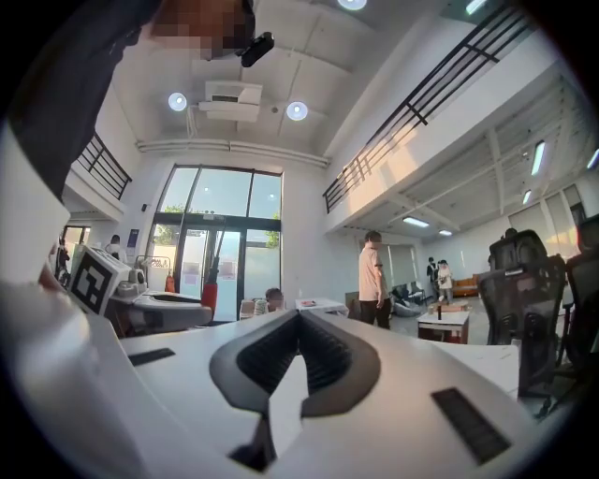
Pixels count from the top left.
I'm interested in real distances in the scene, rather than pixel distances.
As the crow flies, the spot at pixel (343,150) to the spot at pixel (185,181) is 4.84 m.
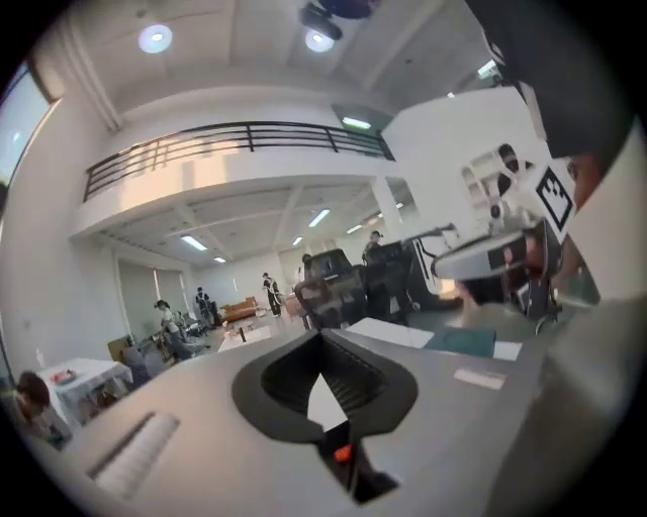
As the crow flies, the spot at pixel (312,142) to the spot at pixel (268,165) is 1.27 m.
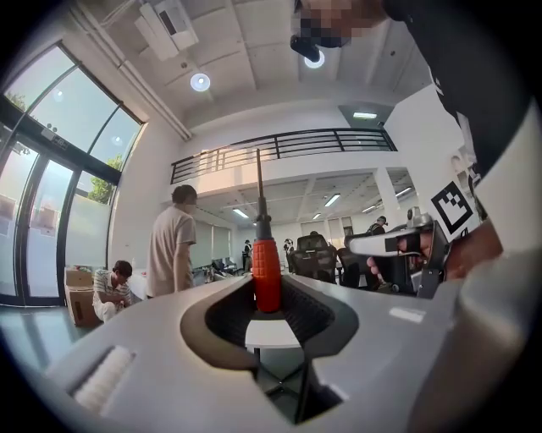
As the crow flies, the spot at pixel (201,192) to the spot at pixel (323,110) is 4.33 m.
